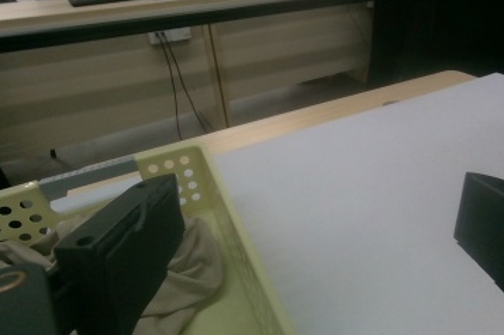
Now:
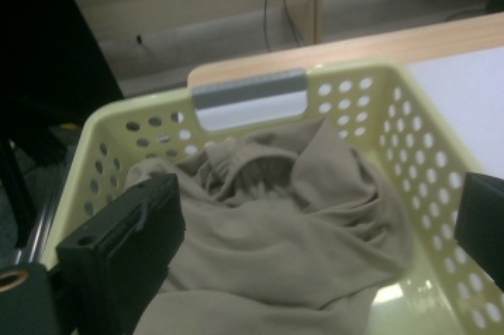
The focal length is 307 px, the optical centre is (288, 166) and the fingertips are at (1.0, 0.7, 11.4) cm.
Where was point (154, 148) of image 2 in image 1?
[6, 234]
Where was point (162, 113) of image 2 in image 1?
[11, 202]
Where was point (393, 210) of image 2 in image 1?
[207, 248]
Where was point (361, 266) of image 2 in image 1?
[173, 292]
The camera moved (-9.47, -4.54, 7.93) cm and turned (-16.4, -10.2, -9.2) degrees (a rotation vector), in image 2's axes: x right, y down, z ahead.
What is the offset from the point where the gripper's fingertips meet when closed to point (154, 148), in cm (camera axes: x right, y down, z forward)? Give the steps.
Same point in image 1: (6, 234)
Lens distortion: small
With the camera's turn undone = (6, 234) rotated by (16.4, 10.2, 9.2) degrees = (94, 106)
Parallax in x = 94 - 154 = -60 px
Pixels from centre = 94 - 288 = -194 px
Depth = (focal length × move right - pixels from centre × move ahead) / parallax = (307 × (-9.47) - (-194) × 7.93) / (-60) = (-2907.29 - (-1538.42)) / (-60) = -1368.87 / (-60) = 22.8 cm
Right of the camera ≈ -10.1 cm
Down from the camera ≈ -1.3 cm
Offset = (right, down, depth) - fingertips = (-10.1, -1.3, 22.8) - (1.0, 0.7, 11.4) = (-11.1, -2.0, 11.4) cm
Would closing now pinch that exact spot? no
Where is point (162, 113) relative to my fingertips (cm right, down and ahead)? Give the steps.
Same point in image 1: (11, 202)
Lens distortion: small
With the camera's turn undone = (11, 202) rotated by (16.4, 10.2, 9.2) degrees = (96, 78)
Parallax in x = 96 - 162 = -66 px
Pixels from centre = 96 - 288 = -192 px
Depth = (focal length × move right - pixels from centre × move ahead) / parallax = (307 × (-9.47) - (-192) × 7.93) / (-66) = (-2907.29 - (-1522.56)) / (-66) = -1384.73 / (-66) = 21.0 cm
Right of the camera = (x - centre x) × depth / focal length = (162 - 288) × 21.0 / 307 = -8.6 cm
Down from the camera = (y - centre y) × depth / focal length = (113 - 166) × 21.0 / 307 = -3.6 cm
Offset = (right, down, depth) - fingertips = (-8.6, -3.6, 21.0) - (1.0, 0.7, 11.4) = (-9.6, -4.3, 9.6) cm
Would closing now pinch that exact spot? no
